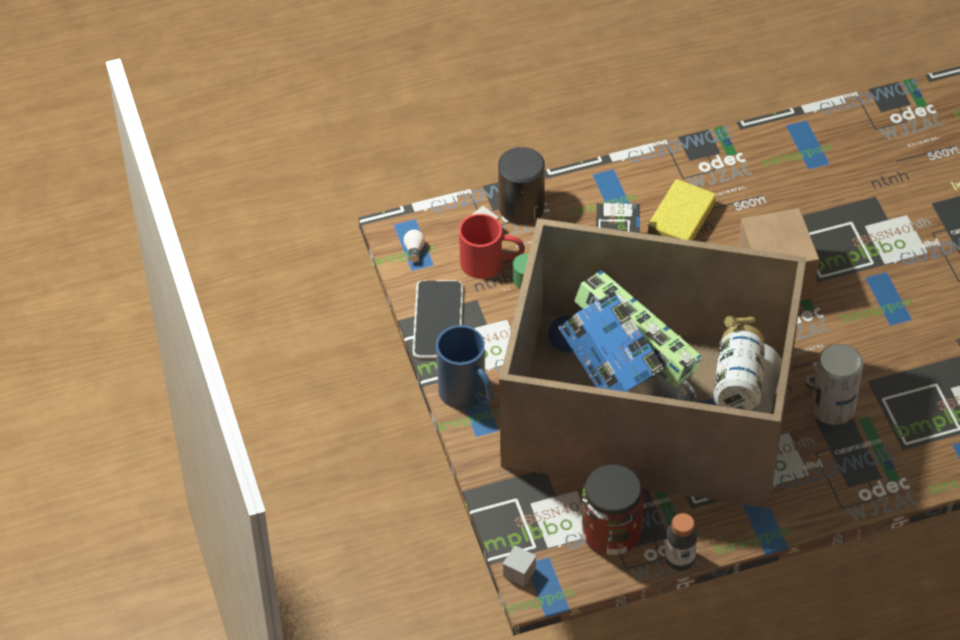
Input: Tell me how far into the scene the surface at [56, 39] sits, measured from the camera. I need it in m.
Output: 5.43m
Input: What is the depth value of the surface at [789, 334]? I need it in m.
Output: 3.79m
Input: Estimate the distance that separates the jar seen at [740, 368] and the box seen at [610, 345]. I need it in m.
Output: 0.19m
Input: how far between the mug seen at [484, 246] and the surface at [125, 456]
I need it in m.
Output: 1.03m
